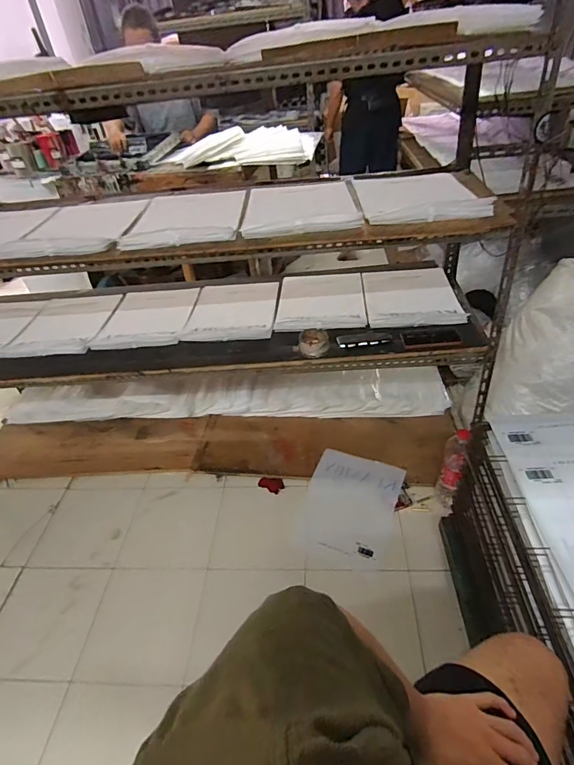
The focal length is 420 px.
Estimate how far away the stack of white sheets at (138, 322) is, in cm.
153.0
